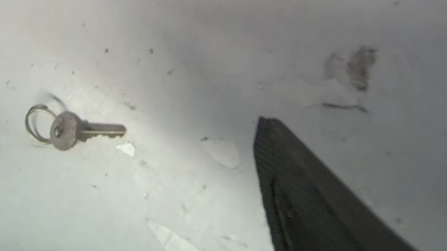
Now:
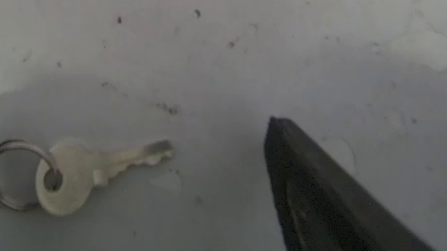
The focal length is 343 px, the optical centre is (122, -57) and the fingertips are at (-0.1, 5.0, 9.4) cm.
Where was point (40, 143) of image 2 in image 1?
[55, 110]
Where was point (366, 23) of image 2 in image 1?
[256, 69]
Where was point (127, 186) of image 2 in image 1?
[101, 145]
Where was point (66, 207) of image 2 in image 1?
[63, 147]
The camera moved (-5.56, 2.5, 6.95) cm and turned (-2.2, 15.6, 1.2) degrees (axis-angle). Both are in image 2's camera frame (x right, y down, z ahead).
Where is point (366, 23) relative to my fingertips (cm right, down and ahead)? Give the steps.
Match in image 1: (256, 69)
Lens distortion: small
Corrected for the turn = (256, 69) rotated by (2.2, -15.6, -1.2) degrees = (158, 45)
Parallax in x = 158 - 366 = -208 px
Pixels from centre = 158 - 122 = 36 px
Depth = (focal length × move right - pixels from centre × move ahead) / parallax = (343 × (-5.56) - 36 × 6.95) / (-208) = (-1907.08 - 250.2) / (-208) = -2157.28 / (-208) = 10.4 cm
Right of the camera = (x - centre x) × depth / focal length = (366 - 122) × 10.4 / 343 = 7.4 cm
Down from the camera = (y - centre y) × depth / focal length = (23 - (-57)) × 10.4 / 343 = 2.4 cm
From the fingertips = (right, down, depth) - fingertips = (7.4, 2.4, 10.4) - (-0.1, 5.0, 9.4) = (7.5, -2.6, 1.0) cm
Between the fingers? no
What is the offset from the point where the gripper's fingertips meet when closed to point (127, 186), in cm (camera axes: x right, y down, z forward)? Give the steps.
Match in image 1: (101, 145)
Lens distortion: small
Corrected for the turn = (101, 145) rotated by (2.2, -15.6, -1.2) degrees = (9, 139)
Parallax in x = 9 - 127 = -118 px
Pixels from centre = 9 - 122 = -113 px
Depth = (focal length × move right - pixels from centre × move ahead) / parallax = (343 × (-5.56) - (-113) × 6.95) / (-118) = (-1907.08 - (-785.35)) / (-118) = -1121.73 / (-118) = 9.5 cm
Right of the camera ≈ 0.2 cm
Down from the camera ≈ 6.3 cm
From the fingertips = (right, down, depth) - fingertips = (0.2, 6.3, 9.5) - (-0.1, 5.0, 9.4) = (0.3, 1.3, 0.1) cm
Between the fingers? maybe
